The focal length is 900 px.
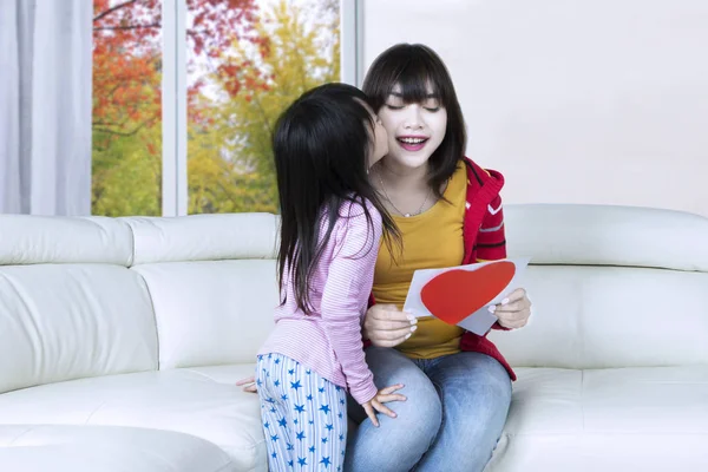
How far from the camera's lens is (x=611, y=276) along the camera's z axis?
233cm

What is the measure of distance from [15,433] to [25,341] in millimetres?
501

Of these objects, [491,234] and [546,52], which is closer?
[491,234]

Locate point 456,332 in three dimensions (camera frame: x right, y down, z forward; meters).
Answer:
(0.21, 0.19, 1.82)

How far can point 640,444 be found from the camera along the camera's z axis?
5.45ft

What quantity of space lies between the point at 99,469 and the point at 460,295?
2.16ft

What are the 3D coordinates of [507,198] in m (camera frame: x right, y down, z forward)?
(0.60, -0.15, 3.51)

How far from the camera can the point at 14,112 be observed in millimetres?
3436

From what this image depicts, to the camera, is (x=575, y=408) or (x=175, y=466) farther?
(x=575, y=408)

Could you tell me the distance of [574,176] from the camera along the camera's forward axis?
3.40 metres

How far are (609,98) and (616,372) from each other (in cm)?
151

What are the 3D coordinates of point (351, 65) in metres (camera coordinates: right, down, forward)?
(-0.01, -0.77, 4.05)

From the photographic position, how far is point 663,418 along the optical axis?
1695 mm

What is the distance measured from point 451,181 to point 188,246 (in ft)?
2.93

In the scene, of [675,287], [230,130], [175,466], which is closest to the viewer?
[175,466]

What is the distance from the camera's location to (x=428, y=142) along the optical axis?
1.78 metres

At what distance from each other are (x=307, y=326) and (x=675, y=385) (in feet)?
2.80

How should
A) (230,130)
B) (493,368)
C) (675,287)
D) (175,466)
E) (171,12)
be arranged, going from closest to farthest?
(175,466) < (493,368) < (675,287) < (171,12) < (230,130)

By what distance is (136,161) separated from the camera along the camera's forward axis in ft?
14.9

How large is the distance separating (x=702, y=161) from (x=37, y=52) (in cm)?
252

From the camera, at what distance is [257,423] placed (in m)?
1.69

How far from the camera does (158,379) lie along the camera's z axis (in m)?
2.05
